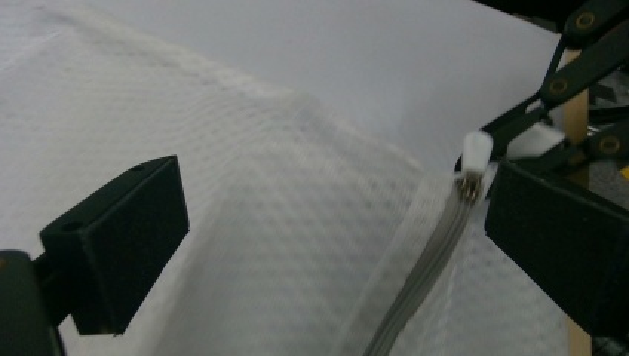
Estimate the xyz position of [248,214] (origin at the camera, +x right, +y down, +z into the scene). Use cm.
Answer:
(-3.2, 1.7, 15.4)

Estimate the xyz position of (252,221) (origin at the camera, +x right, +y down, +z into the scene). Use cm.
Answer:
(-2.9, 2.1, 15.3)

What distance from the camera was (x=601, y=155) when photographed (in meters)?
0.121

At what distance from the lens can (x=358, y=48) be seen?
218mm

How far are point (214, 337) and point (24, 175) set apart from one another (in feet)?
0.378

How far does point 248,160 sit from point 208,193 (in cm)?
2.6

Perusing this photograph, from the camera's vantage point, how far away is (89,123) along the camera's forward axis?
16.3 cm

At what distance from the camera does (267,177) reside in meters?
0.163

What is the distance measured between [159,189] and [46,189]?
10.7 cm

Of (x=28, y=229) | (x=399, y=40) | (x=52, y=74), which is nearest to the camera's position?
(x=28, y=229)

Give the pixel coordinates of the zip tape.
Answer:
(426, 273)

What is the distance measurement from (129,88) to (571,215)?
198mm

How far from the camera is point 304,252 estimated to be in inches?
5.98

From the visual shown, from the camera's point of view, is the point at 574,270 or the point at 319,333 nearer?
the point at 574,270

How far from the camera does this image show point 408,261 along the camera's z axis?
150mm

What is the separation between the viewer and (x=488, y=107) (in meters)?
0.204

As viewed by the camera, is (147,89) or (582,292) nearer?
(582,292)

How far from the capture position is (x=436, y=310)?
0.146 metres
